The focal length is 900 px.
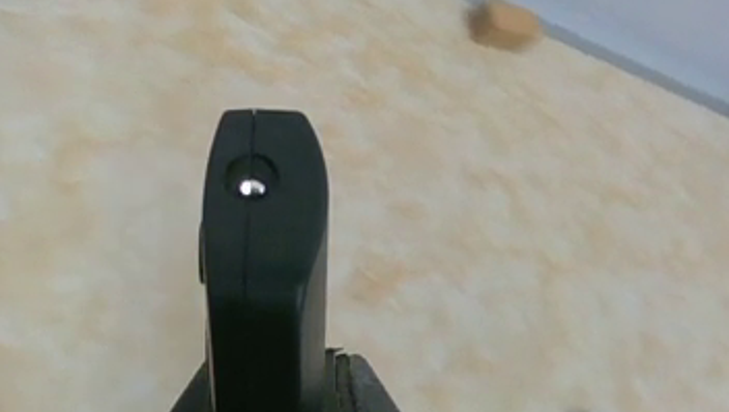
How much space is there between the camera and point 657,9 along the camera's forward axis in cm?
78.6

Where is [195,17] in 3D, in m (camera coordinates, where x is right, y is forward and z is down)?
(-0.104, 0.544, -0.114)

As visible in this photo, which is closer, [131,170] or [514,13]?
[131,170]

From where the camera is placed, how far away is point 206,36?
54.3 cm

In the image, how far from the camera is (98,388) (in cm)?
42.0

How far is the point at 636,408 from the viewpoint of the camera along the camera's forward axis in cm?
65.7

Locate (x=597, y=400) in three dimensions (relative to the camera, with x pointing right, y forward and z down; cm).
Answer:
(16.2, 63.5, 13.7)

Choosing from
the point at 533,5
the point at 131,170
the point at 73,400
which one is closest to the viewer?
the point at 73,400

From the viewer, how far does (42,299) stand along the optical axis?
0.419 m

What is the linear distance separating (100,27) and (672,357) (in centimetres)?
48.8

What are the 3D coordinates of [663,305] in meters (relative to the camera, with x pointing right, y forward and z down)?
(0.235, 0.726, 0.080)

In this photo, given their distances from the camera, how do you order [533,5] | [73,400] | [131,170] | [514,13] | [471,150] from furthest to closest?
1. [533,5]
2. [514,13]
3. [471,150]
4. [131,170]
5. [73,400]

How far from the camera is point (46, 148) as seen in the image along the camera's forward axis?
0.450 meters

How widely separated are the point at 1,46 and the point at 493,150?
35.5cm

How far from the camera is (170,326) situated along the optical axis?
455 millimetres

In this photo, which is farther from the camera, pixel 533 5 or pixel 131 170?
pixel 533 5

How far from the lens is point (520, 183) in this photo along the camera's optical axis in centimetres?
67.4

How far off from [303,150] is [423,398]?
1.497ft

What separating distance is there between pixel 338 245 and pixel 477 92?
201 mm

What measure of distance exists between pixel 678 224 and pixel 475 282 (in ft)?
0.855

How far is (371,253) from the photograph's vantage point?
1.830 ft

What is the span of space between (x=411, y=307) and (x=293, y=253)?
47.2 centimetres
